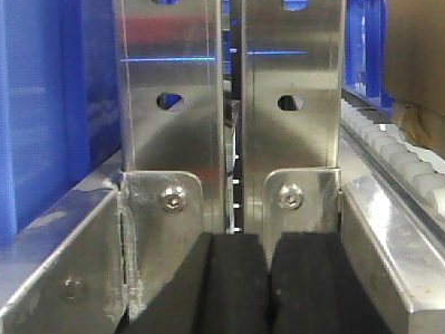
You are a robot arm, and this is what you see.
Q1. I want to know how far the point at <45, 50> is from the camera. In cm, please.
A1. 26.1 cm

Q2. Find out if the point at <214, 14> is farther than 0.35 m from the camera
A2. no

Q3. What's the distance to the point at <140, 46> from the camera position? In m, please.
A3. 0.242 m

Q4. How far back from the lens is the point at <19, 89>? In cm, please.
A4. 23.1 cm

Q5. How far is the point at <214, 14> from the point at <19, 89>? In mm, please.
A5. 86 mm

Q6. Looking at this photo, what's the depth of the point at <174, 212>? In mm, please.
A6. 265 mm

